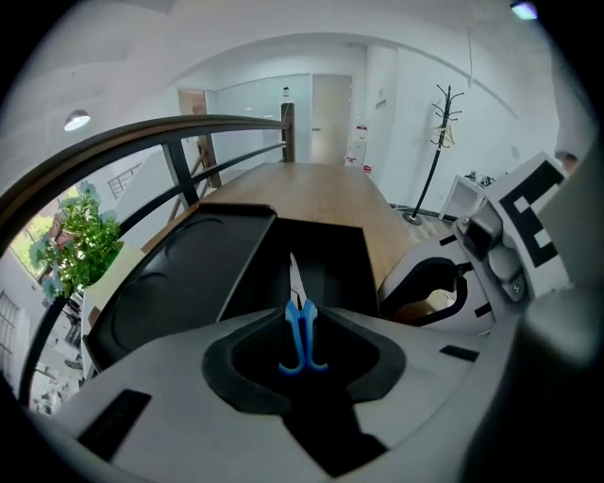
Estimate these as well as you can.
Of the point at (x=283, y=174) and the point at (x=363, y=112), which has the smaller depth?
the point at (x=283, y=174)
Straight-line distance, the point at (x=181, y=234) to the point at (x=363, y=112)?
about 13.4 feet
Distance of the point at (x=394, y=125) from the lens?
about 5.0 feet
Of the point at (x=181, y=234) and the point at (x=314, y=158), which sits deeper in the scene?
the point at (x=314, y=158)
